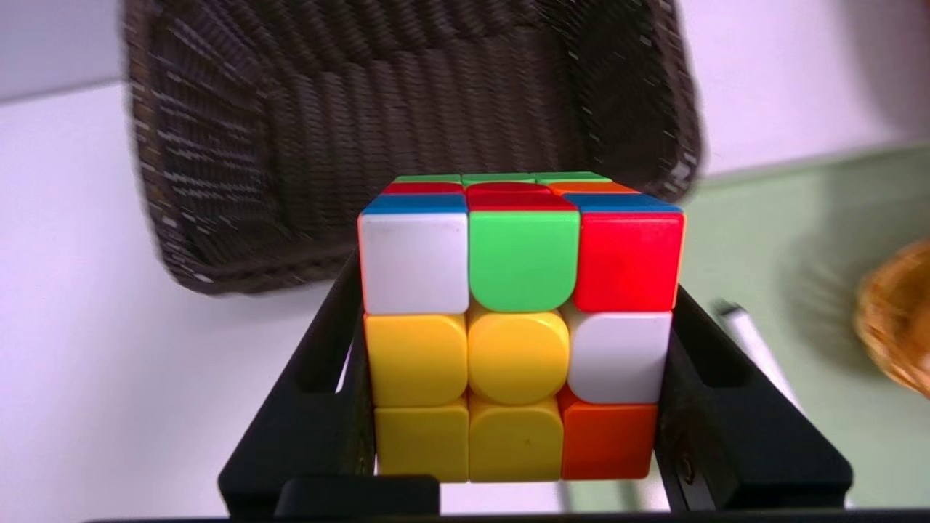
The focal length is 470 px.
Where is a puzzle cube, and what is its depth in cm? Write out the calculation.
Location: (519, 327)
Opposite edges: (469, 359), (568, 357)
Span in pixels = √((568 - 469)² + (359 - 357)²) = 99 px
Actual span ≈ 2.0 cm
Depth = focal length · actual span / span in pixels = 470 · 2.0 / 99 = 9.5 cm
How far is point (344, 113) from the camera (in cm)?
35.3
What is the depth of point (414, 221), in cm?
8.5
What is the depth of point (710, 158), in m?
0.34
